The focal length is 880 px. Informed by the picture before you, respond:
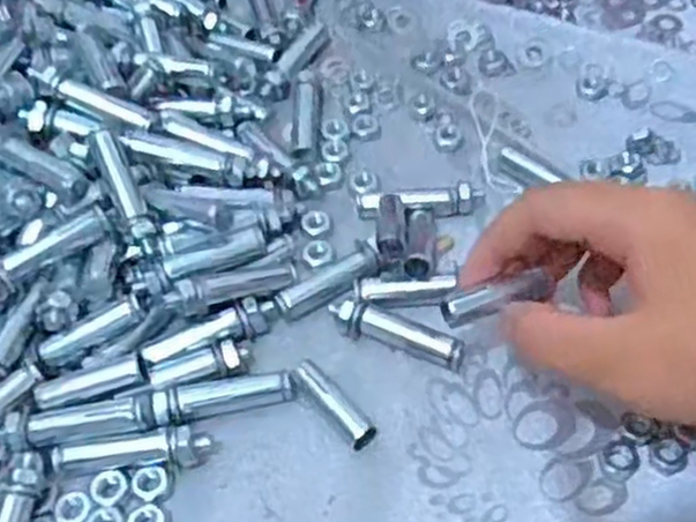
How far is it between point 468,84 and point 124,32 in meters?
0.170

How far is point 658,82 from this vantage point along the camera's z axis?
428mm

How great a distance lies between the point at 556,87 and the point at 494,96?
1.32 inches

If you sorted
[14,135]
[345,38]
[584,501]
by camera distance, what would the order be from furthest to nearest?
[345,38] > [14,135] > [584,501]

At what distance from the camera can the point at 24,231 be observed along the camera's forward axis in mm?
363

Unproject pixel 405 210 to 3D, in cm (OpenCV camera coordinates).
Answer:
(2.5, -2.1, 37.6)

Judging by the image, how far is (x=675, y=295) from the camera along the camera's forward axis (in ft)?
0.855

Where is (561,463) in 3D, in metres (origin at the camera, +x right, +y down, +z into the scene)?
(0.077, 0.073, 0.314)

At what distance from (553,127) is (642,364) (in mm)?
174

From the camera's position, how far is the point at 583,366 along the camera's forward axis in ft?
0.905

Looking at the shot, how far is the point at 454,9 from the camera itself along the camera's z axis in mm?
471

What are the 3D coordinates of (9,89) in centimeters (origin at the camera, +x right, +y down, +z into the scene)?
(-14.2, -7.2, 38.0)

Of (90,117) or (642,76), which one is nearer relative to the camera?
(90,117)

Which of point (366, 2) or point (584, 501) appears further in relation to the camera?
point (366, 2)

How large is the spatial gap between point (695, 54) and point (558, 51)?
69mm

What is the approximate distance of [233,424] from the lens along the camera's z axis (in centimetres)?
32.5

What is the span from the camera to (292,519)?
0.310 metres

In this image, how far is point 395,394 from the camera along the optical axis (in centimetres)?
33.5

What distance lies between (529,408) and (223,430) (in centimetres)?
11.4

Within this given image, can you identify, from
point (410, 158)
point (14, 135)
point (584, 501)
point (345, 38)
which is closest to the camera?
point (584, 501)

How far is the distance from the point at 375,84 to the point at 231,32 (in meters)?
0.082

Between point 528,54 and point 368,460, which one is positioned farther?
point 528,54

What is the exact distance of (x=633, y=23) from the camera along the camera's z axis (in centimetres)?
45.8
